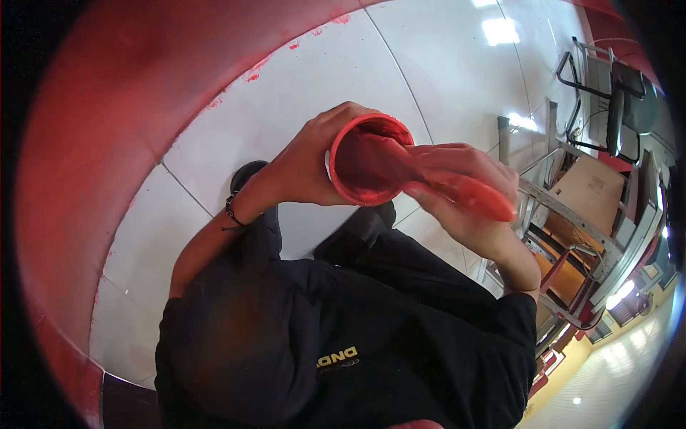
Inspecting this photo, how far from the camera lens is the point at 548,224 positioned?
37.81 inches

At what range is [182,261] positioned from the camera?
245 mm

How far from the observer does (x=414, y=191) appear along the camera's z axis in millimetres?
153

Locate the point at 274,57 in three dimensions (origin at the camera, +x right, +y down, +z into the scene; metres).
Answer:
(-0.161, -0.335, 0.356)

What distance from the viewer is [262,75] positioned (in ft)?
1.209

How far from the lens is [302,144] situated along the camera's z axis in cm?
21.5

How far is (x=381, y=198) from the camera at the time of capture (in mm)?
223

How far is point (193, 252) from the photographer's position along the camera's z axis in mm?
240

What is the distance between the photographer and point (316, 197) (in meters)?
0.228

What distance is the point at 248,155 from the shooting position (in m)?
0.441
